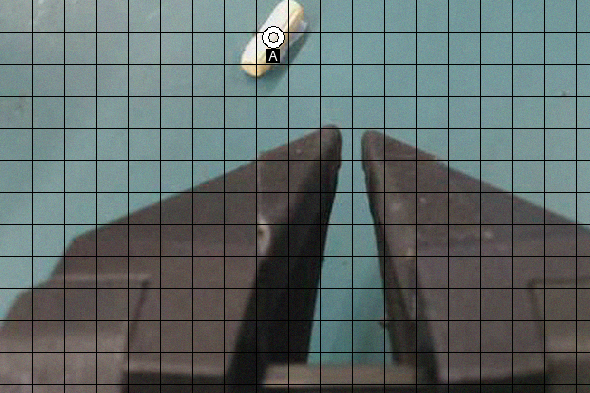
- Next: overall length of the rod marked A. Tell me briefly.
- It comes to about 2.4 cm.
